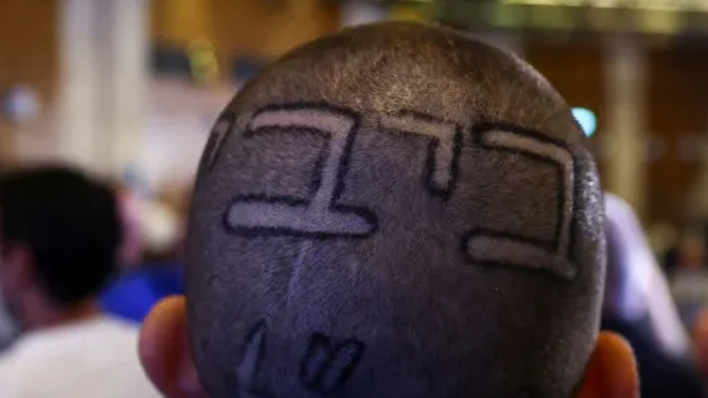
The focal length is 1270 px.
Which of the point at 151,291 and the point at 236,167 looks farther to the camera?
the point at 151,291

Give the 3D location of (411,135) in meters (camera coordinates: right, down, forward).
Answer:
(0.04, -0.05, 0.90)

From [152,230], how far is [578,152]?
8.64m

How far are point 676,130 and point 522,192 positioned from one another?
26171 millimetres

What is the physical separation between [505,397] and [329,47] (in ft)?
0.98

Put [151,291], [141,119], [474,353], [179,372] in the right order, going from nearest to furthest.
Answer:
1. [474,353]
2. [179,372]
3. [151,291]
4. [141,119]

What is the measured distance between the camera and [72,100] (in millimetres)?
13274

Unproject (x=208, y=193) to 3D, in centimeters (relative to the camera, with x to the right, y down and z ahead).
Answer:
(-11, 0, 96)

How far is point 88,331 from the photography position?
245 centimetres

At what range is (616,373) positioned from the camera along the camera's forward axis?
976mm

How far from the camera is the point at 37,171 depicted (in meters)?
2.76

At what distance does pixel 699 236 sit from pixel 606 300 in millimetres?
8915

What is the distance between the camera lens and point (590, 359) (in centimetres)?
98

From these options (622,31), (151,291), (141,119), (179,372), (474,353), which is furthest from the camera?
(622,31)

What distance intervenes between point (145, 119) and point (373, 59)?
13621 millimetres

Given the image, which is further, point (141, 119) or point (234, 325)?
point (141, 119)

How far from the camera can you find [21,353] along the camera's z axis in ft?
7.84

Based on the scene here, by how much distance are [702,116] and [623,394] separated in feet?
86.5

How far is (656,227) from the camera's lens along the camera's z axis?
24782mm

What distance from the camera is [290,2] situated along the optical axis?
18.8 m

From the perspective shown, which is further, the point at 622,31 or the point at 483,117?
the point at 622,31

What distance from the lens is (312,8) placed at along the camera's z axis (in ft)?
64.2

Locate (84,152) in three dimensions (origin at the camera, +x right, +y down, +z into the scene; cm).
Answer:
(-281, -48, 1332)
